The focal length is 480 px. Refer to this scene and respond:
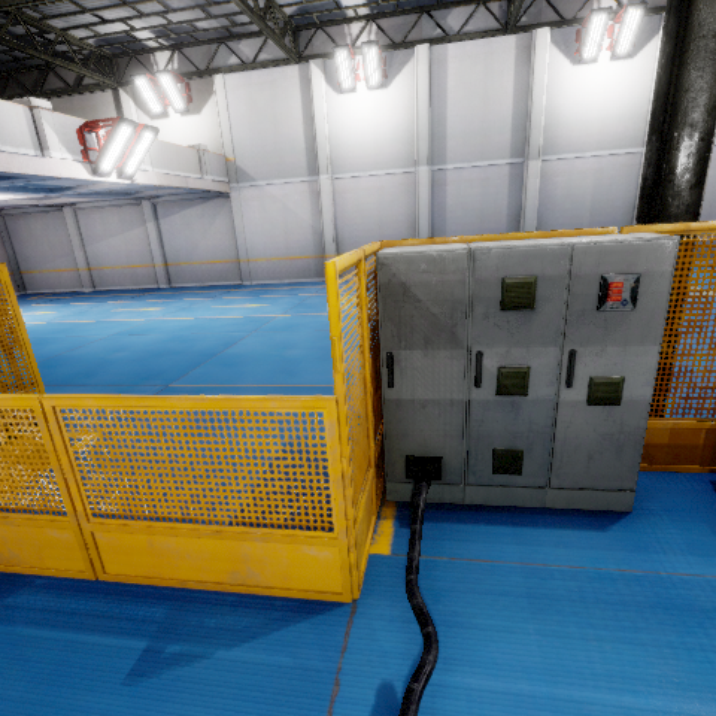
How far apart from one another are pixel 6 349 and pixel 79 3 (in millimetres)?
15938

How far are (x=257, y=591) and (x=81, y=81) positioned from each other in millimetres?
24123

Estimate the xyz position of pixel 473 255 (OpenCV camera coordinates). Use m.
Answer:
(0.84, -0.73, 3.61)

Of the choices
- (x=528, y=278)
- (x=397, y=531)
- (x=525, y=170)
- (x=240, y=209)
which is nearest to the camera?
(x=528, y=278)

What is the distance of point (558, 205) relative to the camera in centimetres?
1892

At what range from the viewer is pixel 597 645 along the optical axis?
2714mm

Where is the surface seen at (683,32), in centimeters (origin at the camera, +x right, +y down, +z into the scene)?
(276, -273, 441)

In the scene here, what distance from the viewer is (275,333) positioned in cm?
1158

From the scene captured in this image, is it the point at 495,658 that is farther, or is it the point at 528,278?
the point at 528,278

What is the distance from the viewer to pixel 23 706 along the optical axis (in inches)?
97.8

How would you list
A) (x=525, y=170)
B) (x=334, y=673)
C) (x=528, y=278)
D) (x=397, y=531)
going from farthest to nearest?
(x=525, y=170) → (x=397, y=531) → (x=528, y=278) → (x=334, y=673)

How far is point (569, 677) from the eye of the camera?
252 cm

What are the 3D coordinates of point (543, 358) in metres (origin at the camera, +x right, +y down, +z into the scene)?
(1.42, 0.02, 3.72)

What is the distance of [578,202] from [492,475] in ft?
58.1

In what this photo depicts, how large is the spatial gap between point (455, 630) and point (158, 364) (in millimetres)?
8159

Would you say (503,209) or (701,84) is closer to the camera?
(701,84)

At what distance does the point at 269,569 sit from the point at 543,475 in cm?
237

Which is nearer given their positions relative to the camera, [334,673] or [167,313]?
[334,673]

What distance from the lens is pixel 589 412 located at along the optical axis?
3.77 metres

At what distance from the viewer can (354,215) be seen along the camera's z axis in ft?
66.4

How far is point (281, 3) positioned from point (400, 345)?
17598 millimetres

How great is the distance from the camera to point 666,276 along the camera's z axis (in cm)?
343

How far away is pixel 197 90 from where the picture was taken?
20122 mm
